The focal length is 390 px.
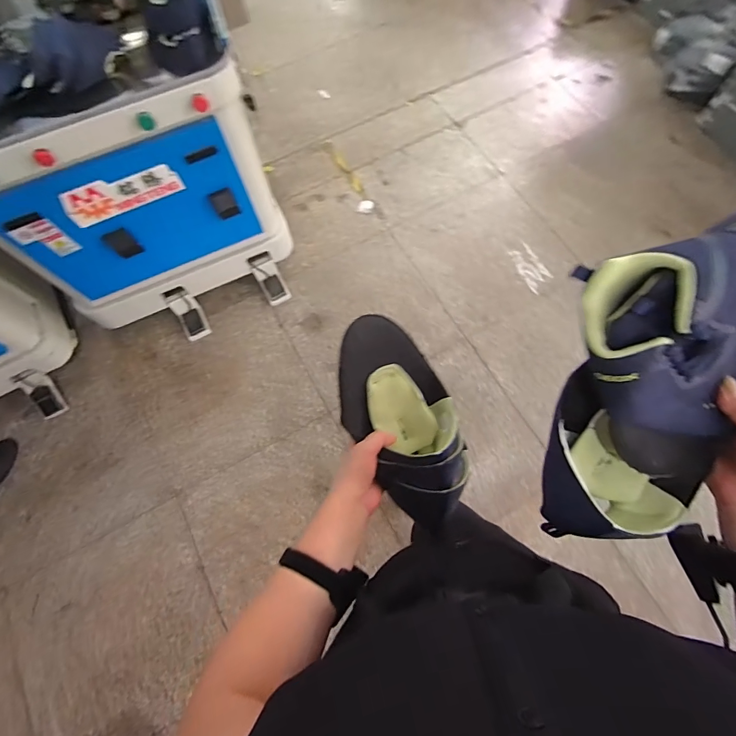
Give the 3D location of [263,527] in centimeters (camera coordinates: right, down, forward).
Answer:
(-35.2, 53.6, 132.7)

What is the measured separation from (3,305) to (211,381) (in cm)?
67.4

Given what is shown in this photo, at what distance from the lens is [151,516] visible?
137.8cm

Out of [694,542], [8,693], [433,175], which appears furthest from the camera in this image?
[433,175]

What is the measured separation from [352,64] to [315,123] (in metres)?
0.47

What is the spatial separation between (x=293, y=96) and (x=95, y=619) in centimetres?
249.5

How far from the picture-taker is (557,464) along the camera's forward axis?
378mm

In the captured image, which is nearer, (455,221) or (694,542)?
(694,542)

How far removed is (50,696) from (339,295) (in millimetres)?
1603

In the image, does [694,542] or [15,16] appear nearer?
[694,542]

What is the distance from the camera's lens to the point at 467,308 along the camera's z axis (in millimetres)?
1600

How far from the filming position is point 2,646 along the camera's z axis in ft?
4.06

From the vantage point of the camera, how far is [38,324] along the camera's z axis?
137.9 centimetres

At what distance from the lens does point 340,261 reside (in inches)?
66.28

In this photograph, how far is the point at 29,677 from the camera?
1.21 m

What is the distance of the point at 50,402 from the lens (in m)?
1.46

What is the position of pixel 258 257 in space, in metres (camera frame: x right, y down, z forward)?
(-0.431, -0.435, 1.555)

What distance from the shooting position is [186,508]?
136.3cm

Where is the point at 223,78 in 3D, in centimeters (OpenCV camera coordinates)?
(-35.8, -71.9, 97.9)

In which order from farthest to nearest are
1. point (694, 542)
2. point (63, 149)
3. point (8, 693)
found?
point (8, 693) → point (63, 149) → point (694, 542)

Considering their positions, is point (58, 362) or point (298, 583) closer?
point (298, 583)

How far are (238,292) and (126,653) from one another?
1.30 m

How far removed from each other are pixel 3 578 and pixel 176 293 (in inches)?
42.75
